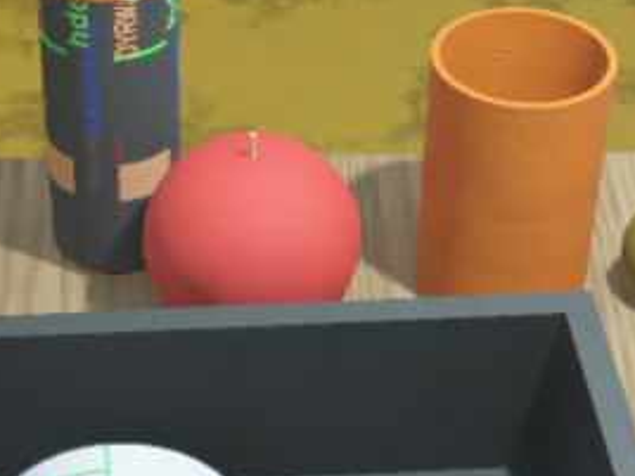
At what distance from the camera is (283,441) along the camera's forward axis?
2.270 feet

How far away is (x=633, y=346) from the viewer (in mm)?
770

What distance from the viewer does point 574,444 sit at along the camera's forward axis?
66.2 centimetres

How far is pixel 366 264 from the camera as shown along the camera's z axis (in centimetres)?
80.6
